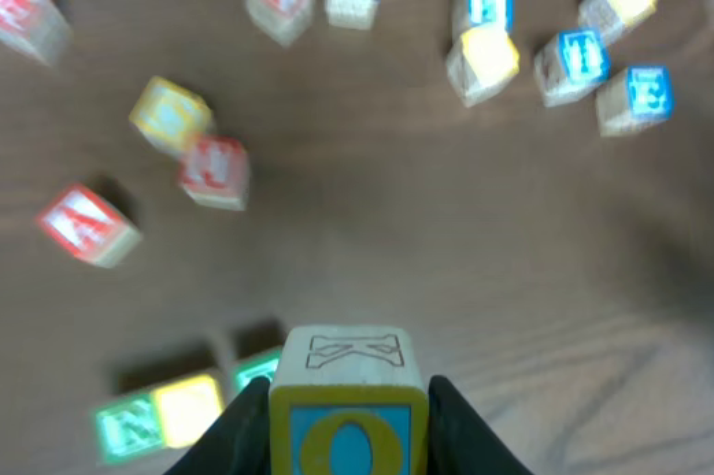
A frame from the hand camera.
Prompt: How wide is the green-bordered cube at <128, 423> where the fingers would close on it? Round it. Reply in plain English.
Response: A gripper closing on the green-bordered cube at <128, 423> needs an opening of about 3 cm.

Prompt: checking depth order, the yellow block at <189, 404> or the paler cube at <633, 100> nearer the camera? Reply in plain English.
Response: Looking at the yellow block at <189, 404> and the paler cube at <633, 100>, the camera sits closer to the yellow block.

